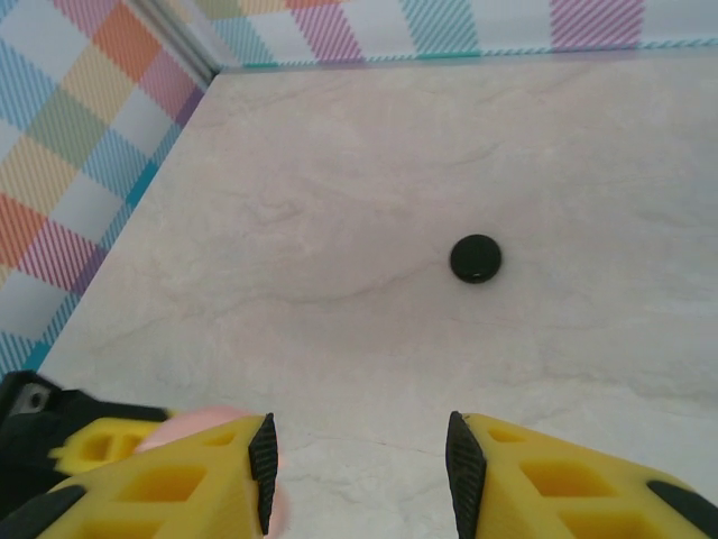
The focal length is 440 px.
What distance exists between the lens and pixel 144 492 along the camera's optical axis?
6.7 cm

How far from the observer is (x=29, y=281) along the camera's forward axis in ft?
2.148

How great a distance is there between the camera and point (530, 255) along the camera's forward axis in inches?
16.16

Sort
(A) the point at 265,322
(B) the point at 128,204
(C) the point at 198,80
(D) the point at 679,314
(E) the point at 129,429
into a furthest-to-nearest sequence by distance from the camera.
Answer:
1. (C) the point at 198,80
2. (B) the point at 128,204
3. (A) the point at 265,322
4. (D) the point at 679,314
5. (E) the point at 129,429

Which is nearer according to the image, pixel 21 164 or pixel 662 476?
pixel 662 476

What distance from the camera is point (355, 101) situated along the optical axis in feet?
1.979

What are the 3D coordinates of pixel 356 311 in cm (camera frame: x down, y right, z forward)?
(4.2, 0.3, 46.1)

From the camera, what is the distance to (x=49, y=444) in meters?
0.160

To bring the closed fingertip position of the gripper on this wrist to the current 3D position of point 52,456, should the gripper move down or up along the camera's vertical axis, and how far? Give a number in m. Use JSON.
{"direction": "down", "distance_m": 0.032}

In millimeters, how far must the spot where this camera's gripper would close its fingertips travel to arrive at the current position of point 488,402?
309

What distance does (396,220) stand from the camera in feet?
1.606

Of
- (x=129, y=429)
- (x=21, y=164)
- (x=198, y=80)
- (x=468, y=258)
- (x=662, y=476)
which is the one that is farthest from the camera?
(x=198, y=80)

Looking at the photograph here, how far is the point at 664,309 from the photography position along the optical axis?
34.7 centimetres

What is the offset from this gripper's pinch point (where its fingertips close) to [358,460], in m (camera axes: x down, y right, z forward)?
(0.135, 0.003, 0.301)

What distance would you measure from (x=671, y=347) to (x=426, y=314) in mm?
197

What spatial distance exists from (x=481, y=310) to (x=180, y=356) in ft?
1.174

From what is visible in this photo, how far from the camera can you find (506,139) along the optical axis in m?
0.477

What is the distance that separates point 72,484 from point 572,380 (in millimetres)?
365

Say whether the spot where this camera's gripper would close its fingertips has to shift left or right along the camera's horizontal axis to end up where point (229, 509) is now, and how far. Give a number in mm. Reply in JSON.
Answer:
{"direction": "left", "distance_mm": 20}

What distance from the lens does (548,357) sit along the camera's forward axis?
0.367 m

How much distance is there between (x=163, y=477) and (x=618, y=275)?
15.61 inches

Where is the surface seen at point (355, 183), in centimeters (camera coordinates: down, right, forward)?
(-10.6, 0.2, 53.7)

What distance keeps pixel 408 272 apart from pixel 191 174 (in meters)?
0.414

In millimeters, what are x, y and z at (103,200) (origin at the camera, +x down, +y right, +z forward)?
(-117, -414, 725)

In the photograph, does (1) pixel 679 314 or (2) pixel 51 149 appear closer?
(1) pixel 679 314

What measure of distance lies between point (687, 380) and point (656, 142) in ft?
0.726

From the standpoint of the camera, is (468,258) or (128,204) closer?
(468,258)
